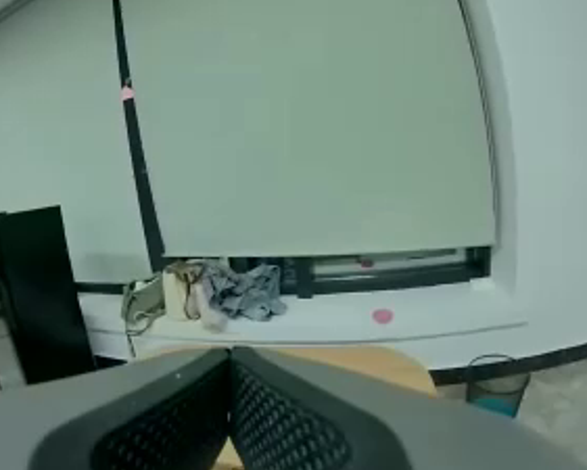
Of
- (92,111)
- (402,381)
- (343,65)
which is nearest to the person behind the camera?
(402,381)

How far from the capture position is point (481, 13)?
40.50 inches

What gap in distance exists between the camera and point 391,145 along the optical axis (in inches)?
52.11

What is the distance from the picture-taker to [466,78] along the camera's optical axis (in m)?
1.195

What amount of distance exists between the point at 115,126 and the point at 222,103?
0.651m

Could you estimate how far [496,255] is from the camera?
4.538 feet

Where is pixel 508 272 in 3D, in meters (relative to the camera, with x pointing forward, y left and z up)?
(1.291, -0.936, -0.181)

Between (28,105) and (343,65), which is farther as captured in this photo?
(28,105)

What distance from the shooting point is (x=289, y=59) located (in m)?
1.288

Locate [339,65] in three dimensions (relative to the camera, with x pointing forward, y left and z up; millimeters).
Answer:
(1265, -223, 730)

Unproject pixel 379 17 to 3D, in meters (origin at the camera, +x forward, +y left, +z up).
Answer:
(1.181, -0.410, 0.923)

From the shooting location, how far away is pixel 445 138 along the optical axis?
1.274m

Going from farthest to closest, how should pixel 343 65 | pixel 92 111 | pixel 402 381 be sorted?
1. pixel 92 111
2. pixel 343 65
3. pixel 402 381

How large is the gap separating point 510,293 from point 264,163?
1.251 meters

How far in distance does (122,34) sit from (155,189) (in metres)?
0.919

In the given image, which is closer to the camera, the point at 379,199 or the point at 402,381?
the point at 402,381

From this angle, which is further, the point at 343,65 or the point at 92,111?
the point at 92,111

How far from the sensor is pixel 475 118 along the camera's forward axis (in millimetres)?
1230

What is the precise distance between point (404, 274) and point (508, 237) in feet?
1.829

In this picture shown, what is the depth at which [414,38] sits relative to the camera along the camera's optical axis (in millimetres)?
1184

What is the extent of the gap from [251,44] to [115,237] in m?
1.308

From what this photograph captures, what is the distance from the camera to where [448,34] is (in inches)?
45.59

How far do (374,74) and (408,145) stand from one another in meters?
0.337
